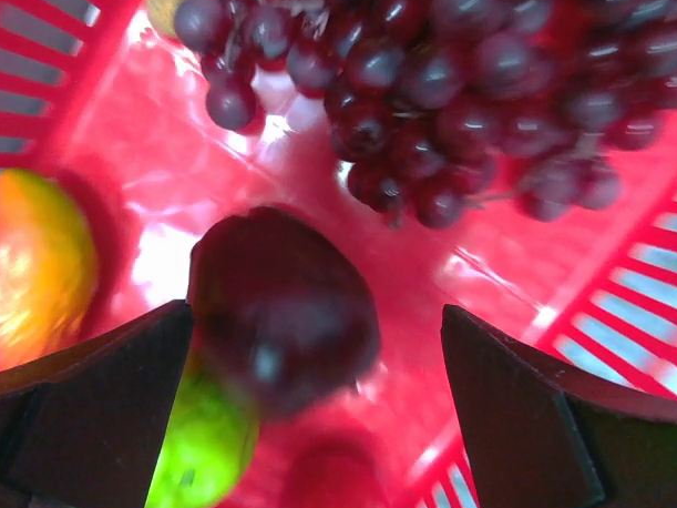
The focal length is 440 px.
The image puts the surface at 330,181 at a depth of 20 cm.
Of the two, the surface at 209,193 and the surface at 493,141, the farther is the surface at 209,193.
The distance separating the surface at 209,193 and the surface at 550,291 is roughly 18 cm.
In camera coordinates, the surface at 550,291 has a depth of 22 cm.
